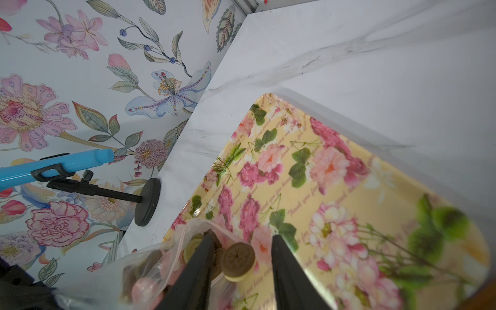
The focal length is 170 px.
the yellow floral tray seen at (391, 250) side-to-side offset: 3.4 inches to the right
